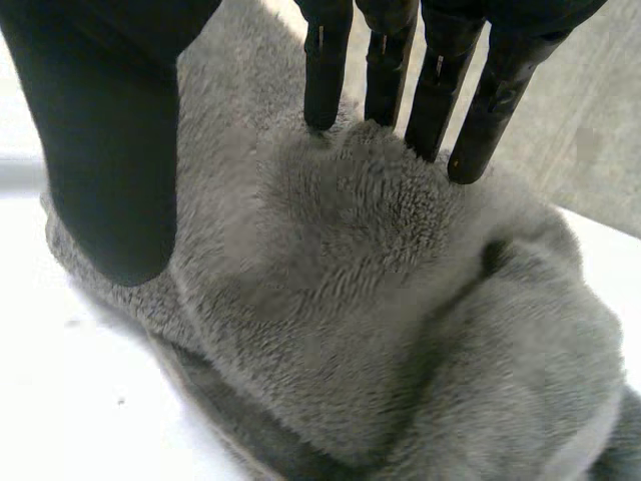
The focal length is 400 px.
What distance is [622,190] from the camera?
576 millimetres

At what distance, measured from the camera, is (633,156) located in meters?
0.560

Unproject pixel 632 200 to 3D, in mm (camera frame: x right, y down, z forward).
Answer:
(460, -53, 570)

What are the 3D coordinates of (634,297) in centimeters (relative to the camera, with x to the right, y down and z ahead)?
(30.3, 5.7, 37.3)

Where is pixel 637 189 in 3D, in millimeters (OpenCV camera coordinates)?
(463, -68, 564)

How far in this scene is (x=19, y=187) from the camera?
1.022 feet

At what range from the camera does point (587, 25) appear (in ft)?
1.853

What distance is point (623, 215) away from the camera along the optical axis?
581mm

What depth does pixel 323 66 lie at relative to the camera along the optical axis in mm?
147

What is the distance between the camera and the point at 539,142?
637 mm

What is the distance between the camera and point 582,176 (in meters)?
0.606

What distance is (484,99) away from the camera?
0.120 meters

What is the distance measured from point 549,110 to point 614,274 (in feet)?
1.041
